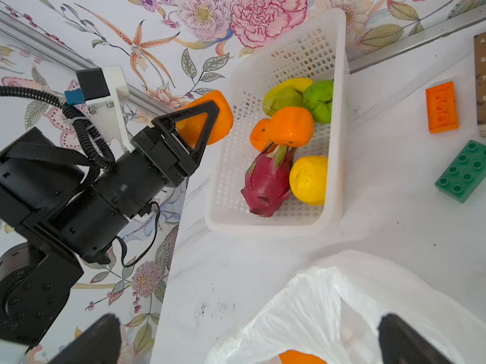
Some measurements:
the on-screen vertical direction for getting the green brick near <478, 158> to the orange brick near <441, 94> is up
On the horizontal axis of the image, the gripper is positioned relative to the orange brick near <441, 94> on the left.
Horizontally, the gripper falls on this side of the green brick near <478, 158> in the photo: left
